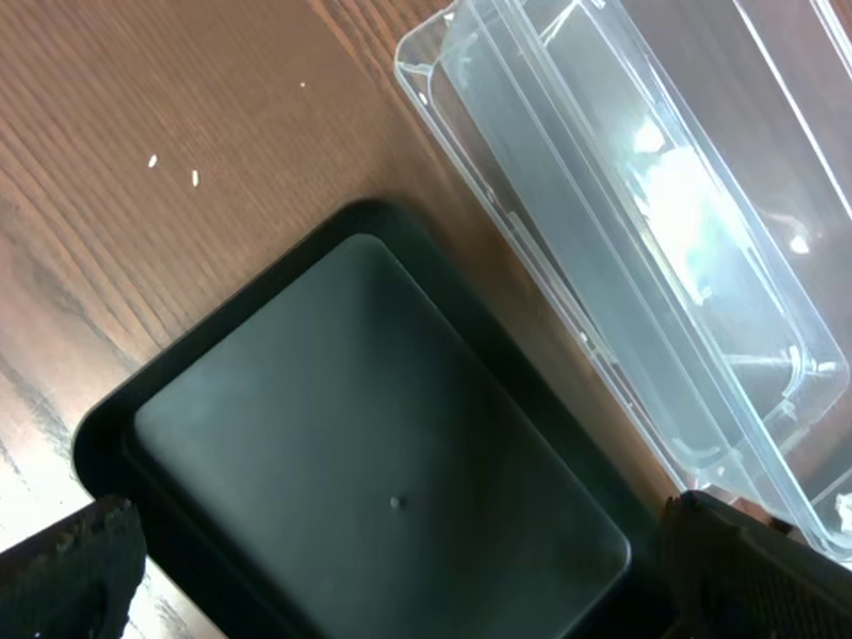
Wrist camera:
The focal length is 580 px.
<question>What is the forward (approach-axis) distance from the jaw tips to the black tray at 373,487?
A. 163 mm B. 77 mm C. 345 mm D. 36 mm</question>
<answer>A. 163 mm</answer>
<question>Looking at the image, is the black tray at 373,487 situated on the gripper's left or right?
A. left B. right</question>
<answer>A. left</answer>
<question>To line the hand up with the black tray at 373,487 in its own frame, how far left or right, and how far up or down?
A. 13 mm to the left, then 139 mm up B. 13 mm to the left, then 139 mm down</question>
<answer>B. 13 mm to the left, then 139 mm down</answer>
